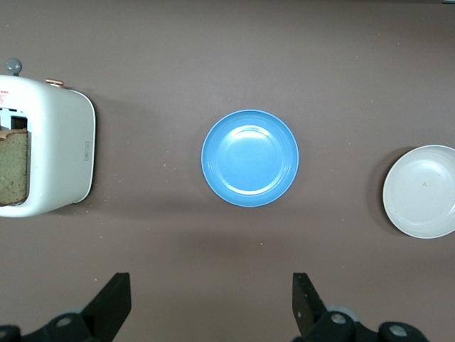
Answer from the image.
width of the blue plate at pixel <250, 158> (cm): 20
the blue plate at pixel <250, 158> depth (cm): 58
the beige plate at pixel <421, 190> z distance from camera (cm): 59
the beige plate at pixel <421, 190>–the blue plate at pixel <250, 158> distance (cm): 37
